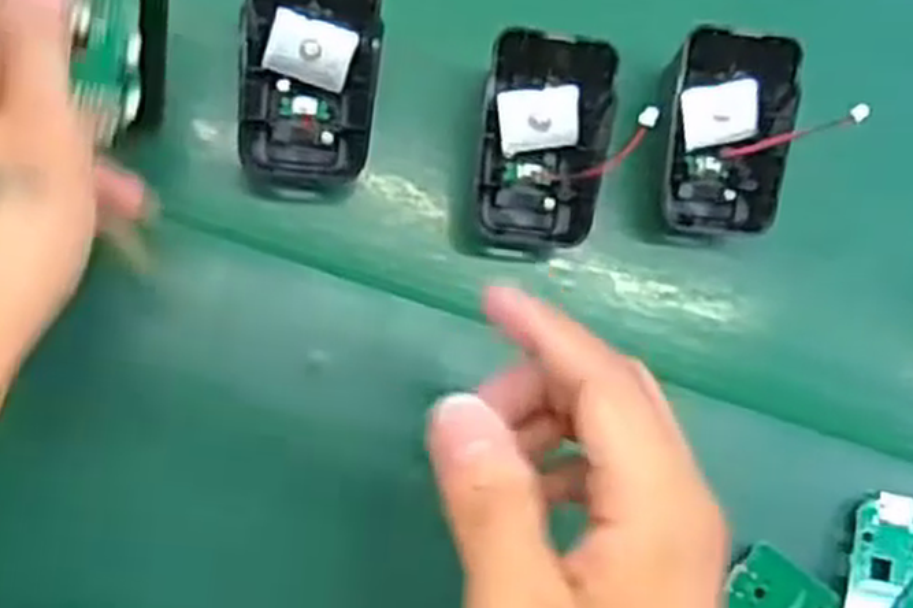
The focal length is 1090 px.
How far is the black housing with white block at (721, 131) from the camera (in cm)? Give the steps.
Edges: (741, 31), (712, 237)
Real size ≈ 7.4 cm
Size in the image = √((741 − 712)² + (237 − 31)²) = 208 px
Depth = focal length × real size ÷ size in the image = 1090 × 7.4 ÷ 208 = 38.8 cm
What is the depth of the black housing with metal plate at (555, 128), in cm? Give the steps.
Edges: (561, 35), (526, 255)
Real size ≈ 7.7 cm
Size in the image = √((561 − 526)² + (255 − 35)²) = 223 px
Depth = focal length × real size ÷ size in the image = 1090 × 7.7 ÷ 223 = 37.6 cm
